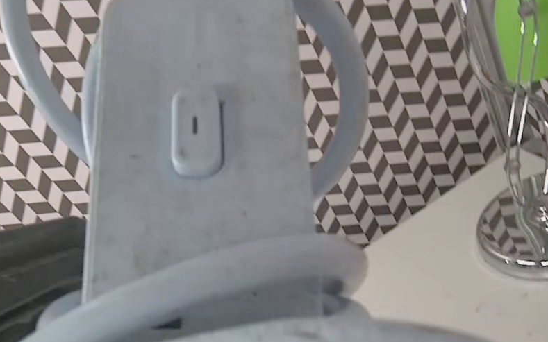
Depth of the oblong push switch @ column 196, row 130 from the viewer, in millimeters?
86 millimeters.

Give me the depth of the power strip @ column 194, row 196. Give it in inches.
3.2 inches.

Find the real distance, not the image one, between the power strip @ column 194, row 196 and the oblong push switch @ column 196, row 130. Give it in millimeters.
12 millimeters.

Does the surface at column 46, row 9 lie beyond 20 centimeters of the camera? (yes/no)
Yes.

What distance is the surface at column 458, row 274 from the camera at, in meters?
0.609 meters.

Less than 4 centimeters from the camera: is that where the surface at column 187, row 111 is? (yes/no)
No.

